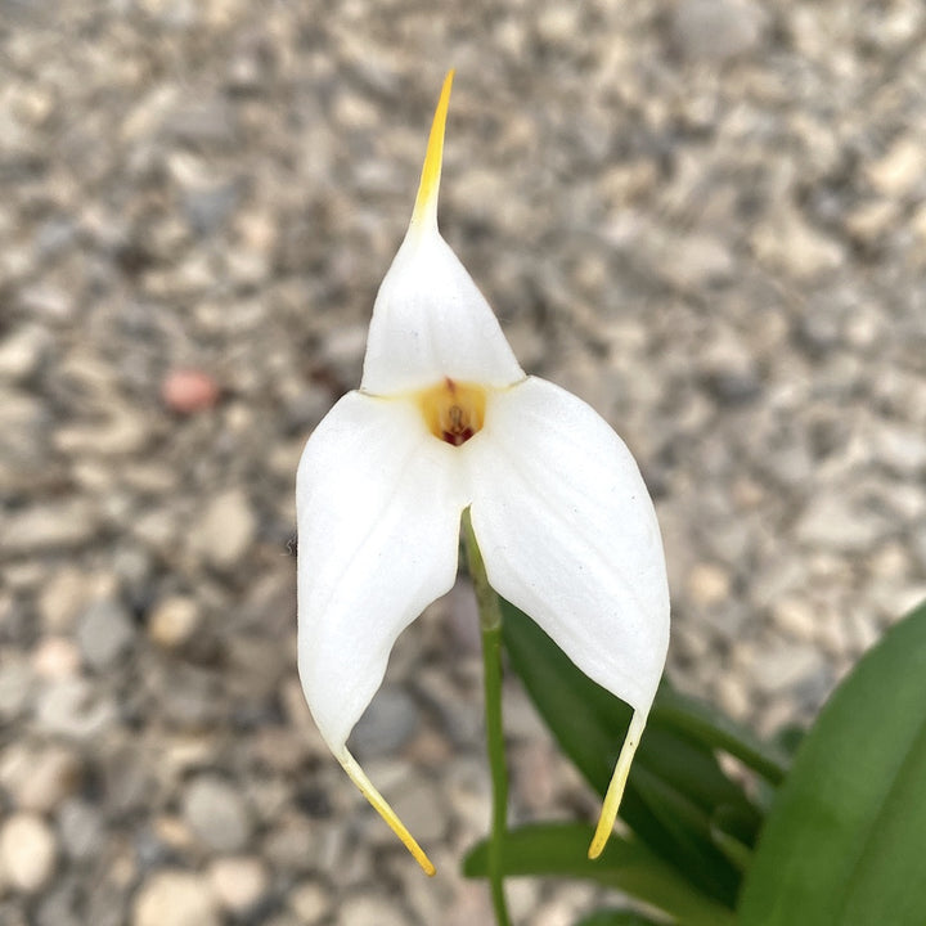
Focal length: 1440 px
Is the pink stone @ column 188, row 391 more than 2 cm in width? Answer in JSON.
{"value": false}
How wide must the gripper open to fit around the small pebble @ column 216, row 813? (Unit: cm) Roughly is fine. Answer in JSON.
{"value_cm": 1}
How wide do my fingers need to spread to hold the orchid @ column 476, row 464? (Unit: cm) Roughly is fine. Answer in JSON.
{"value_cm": 4}
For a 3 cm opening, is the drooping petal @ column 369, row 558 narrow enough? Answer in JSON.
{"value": true}
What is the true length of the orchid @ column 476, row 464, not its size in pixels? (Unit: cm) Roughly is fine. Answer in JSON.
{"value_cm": 8}
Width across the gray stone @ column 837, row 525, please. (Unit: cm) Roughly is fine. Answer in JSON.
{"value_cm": 1}
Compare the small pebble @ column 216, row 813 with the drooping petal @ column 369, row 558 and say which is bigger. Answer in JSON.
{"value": "drooping petal"}
